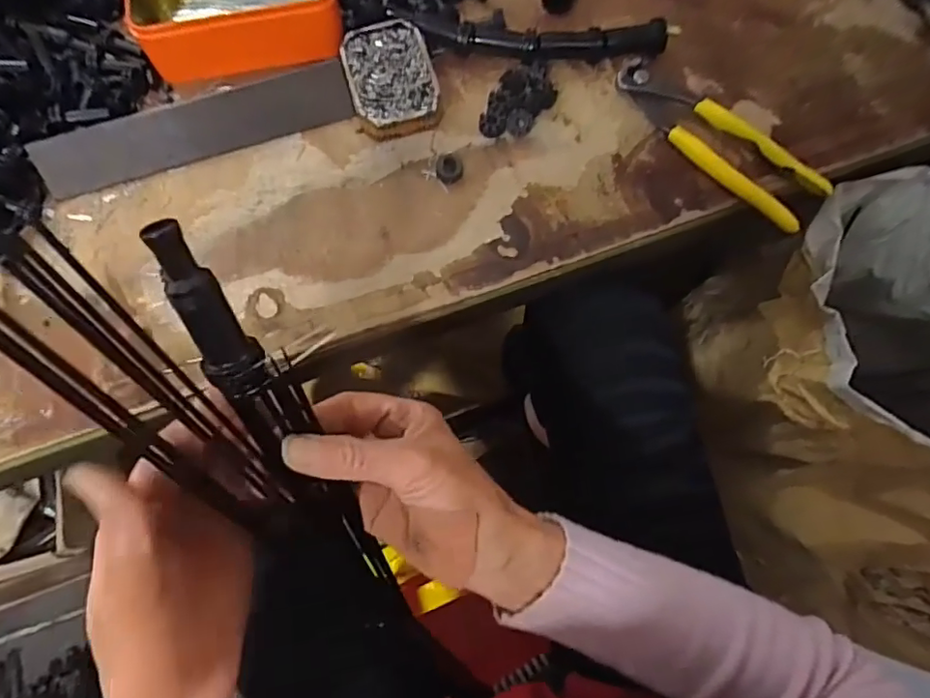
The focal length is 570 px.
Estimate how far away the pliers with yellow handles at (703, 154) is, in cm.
40.6
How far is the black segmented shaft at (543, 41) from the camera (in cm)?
43.0
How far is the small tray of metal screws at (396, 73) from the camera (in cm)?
42.2
